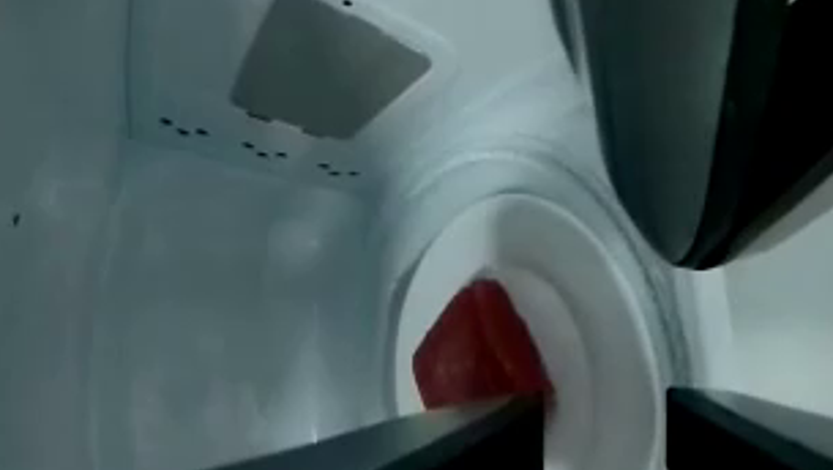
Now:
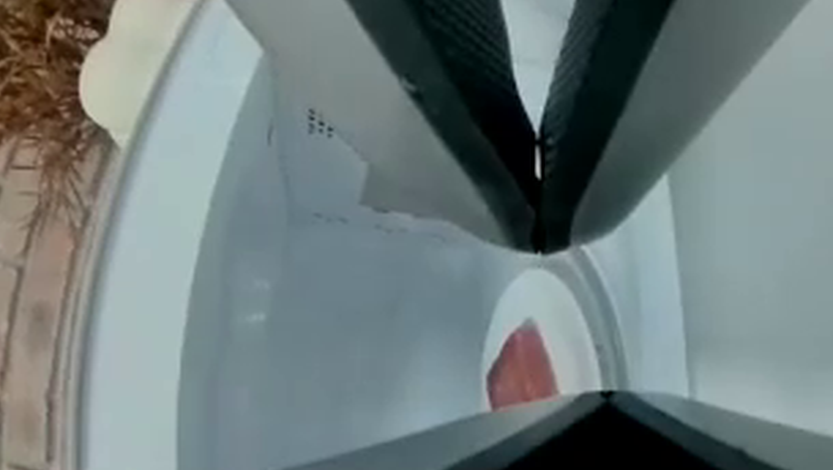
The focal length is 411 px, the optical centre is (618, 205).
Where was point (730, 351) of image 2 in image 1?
[782, 314]
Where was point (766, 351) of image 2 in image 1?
out of view
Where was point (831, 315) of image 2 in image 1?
out of view
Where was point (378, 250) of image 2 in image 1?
[240, 177]
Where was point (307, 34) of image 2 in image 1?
moved
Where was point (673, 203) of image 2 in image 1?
hidden
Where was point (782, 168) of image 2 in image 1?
out of view
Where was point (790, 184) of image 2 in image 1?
out of view
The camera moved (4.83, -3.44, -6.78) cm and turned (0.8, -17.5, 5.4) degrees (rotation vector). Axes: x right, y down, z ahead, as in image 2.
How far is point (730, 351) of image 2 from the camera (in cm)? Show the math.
Same point in image 1: (782, 314)
Lens distortion: too large to triangulate
Depth by eye ≈ 18.0 cm
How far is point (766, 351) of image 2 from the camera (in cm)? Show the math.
Same point in image 1: out of view, so can't triangulate
Depth by eye ≈ 16.9 cm
